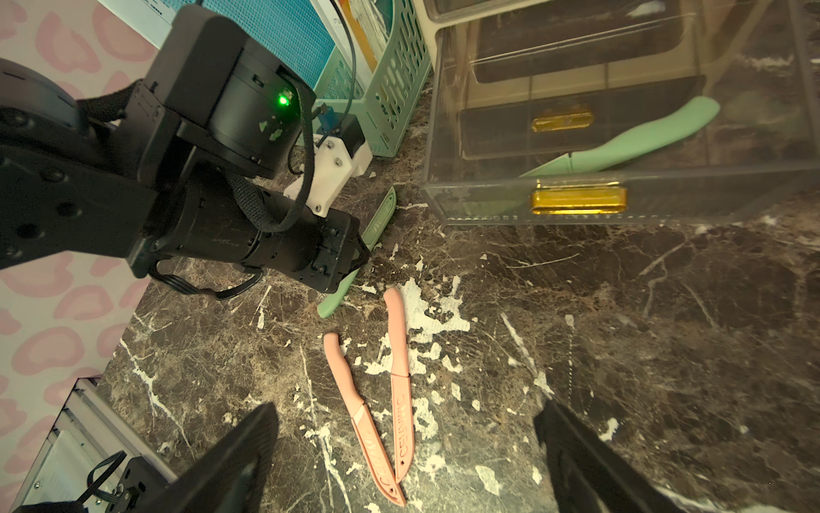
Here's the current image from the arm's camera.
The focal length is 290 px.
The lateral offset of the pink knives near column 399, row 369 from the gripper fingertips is 10 millimeters left.
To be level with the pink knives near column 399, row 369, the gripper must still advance 153 millimeters.
